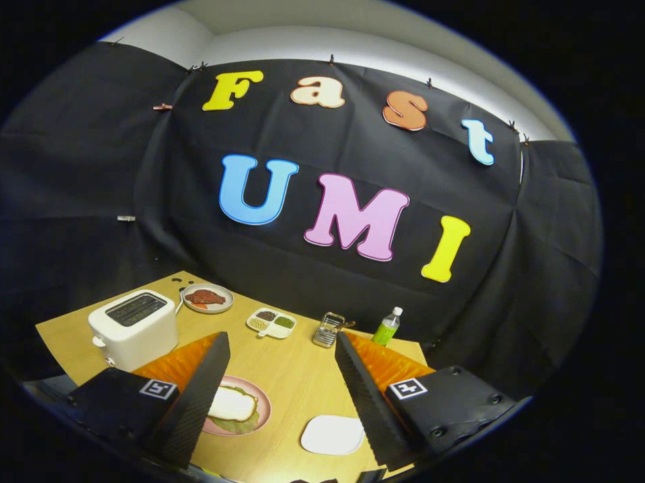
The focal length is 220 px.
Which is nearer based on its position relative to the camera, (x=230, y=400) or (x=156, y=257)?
(x=230, y=400)

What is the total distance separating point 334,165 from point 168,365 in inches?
32.54

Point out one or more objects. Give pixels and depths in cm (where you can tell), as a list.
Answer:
- flat white rounded tray [332,435]
- light wooden table [295,375]: 47.1 cm
- round pink plate [263,401]: 33.3 cm
- white boxy two-slot toaster [135,329]: 26.7 cm
- white cap [397,312]: 63.7 cm
- small wire rack [327,330]

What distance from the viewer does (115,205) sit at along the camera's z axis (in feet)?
2.315

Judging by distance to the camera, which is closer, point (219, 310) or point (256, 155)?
point (219, 310)

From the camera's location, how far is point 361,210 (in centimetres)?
79.4

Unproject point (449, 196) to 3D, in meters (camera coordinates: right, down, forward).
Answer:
(0.508, -0.206, 0.754)

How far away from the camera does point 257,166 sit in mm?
811

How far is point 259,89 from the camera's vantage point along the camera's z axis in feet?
2.522

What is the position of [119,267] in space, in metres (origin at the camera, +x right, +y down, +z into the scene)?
(-1.039, 0.148, 0.770)

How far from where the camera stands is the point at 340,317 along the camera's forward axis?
718 millimetres

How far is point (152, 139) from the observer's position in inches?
31.49

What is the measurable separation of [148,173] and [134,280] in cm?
69.5

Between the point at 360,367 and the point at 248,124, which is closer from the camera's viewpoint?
the point at 360,367

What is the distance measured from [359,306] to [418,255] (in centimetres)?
32.3

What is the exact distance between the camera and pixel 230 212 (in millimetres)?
844

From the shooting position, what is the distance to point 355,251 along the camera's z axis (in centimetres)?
81.3

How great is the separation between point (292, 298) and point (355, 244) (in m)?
0.353
